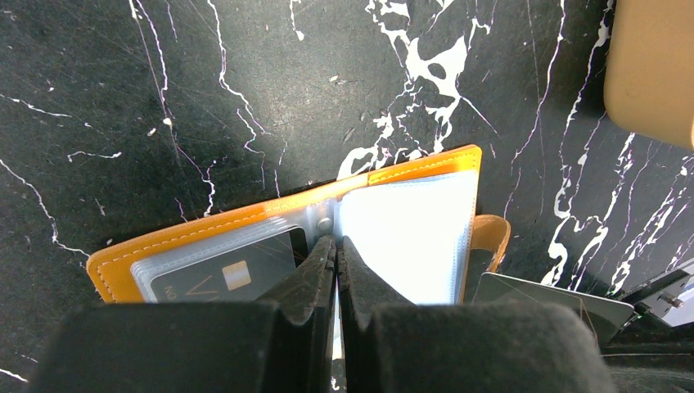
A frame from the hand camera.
Where's the dark grey VIP card at (232, 277) relative to the claw, left or right? -> left
